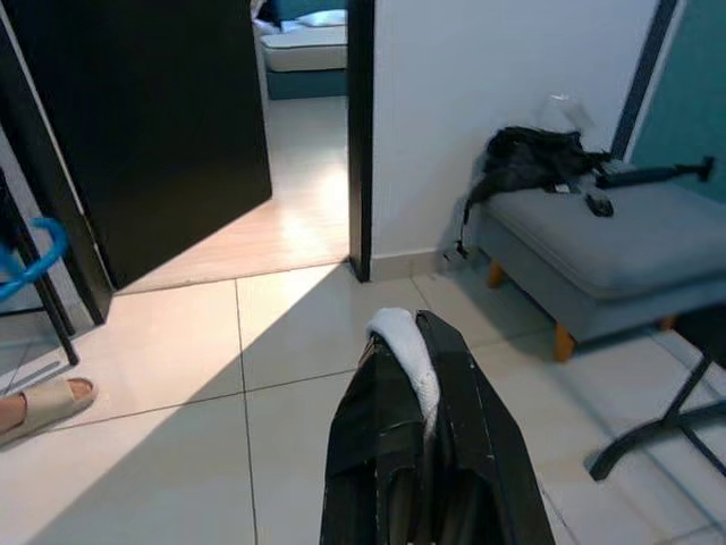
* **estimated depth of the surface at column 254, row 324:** 119.9 cm
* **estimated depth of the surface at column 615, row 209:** 102.6 cm
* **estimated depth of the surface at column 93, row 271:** 115.2 cm
